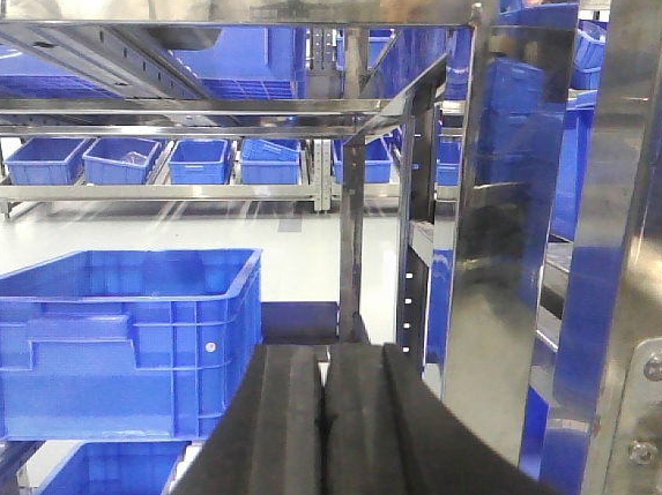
The blue tub at (x=106, y=339) closer than the spot at (x=476, y=164)? (yes/no)
no
Depth check: is the spot at (x=639, y=389) in front of the spot at (x=125, y=58) from the camera's point of view? (yes/no)
yes
What is the distance between the camera and the spot at (x=654, y=4)?
0.23 meters
Out of the spot at (x=398, y=449) and the spot at (x=574, y=347), which one is the farther away?
the spot at (x=574, y=347)
